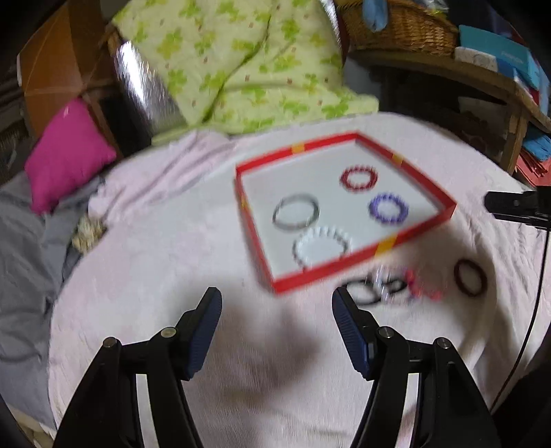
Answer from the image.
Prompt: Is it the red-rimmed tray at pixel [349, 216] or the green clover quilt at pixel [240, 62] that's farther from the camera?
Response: the green clover quilt

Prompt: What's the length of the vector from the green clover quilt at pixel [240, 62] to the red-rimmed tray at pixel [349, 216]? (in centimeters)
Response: 78.8 centimeters

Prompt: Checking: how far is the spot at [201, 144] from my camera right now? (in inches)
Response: 19.4 inches

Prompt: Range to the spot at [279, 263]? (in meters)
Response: 0.238 meters

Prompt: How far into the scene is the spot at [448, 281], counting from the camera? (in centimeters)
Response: 17.1 centimeters

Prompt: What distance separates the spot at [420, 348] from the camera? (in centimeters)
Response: 6.4 centimeters

